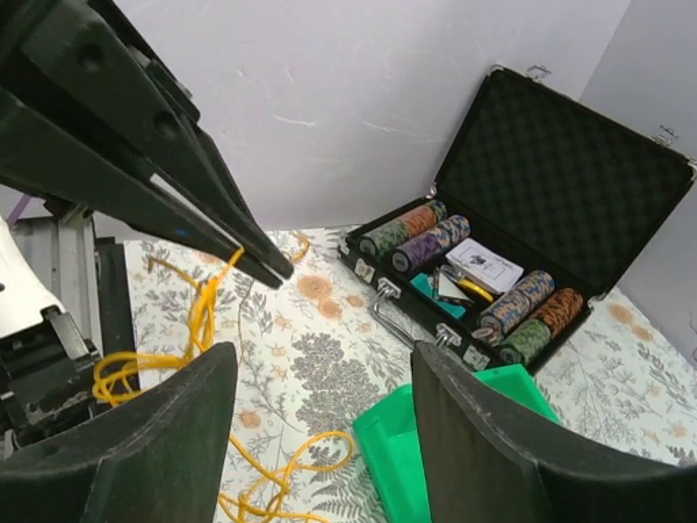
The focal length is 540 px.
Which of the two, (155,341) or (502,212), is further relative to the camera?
(502,212)

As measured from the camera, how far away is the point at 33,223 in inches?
26.43

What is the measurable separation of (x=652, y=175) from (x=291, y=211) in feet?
1.581

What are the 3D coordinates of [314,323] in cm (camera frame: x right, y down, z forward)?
(-4.1, 7.6, 64.1)

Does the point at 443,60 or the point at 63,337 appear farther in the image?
the point at 443,60

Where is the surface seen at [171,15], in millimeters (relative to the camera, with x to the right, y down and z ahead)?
(-189, -262, 571)

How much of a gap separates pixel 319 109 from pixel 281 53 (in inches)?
3.69

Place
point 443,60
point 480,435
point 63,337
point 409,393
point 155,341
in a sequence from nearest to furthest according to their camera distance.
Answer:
point 480,435, point 63,337, point 409,393, point 155,341, point 443,60

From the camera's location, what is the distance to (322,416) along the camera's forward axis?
1.792 feet

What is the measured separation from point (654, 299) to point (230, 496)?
2.167 ft

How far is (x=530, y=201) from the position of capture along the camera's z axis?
2.525ft

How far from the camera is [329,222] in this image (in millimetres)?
856

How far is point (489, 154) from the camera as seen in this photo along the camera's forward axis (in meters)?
0.790

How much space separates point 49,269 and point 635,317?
0.794m

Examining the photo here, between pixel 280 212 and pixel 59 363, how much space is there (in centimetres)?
46.5

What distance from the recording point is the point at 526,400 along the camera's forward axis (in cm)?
52.9

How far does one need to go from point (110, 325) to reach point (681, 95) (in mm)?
784

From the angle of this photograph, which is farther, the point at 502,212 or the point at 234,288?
the point at 502,212

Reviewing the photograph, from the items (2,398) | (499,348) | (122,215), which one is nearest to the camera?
(122,215)

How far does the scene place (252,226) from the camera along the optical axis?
20.8 cm

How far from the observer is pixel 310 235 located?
0.767 m

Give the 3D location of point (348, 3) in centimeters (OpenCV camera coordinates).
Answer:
(0.0, -30.1, 63.5)

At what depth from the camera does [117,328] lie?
1.899ft
